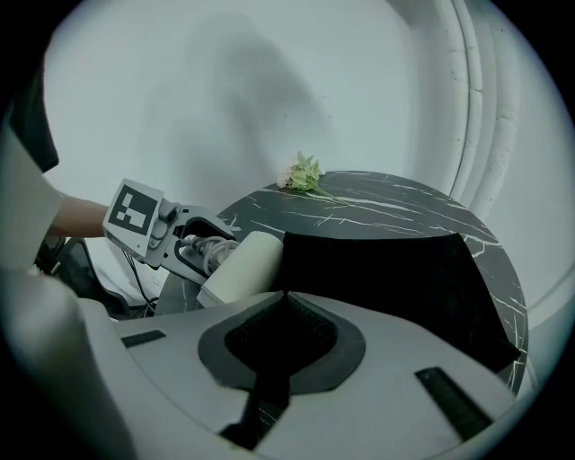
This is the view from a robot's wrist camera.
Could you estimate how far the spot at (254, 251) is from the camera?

about 16.4 centimeters

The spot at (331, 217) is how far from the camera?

about 29.1 centimeters

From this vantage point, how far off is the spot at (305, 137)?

about 44.0 centimeters

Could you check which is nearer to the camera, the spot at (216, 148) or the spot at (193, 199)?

the spot at (216, 148)

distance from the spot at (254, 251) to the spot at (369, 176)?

about 48.0 centimeters

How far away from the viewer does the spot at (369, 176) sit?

about 42.9 centimeters

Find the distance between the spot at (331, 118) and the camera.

about 41.2 centimeters

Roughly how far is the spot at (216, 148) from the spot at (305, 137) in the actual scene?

about 31.5 centimeters

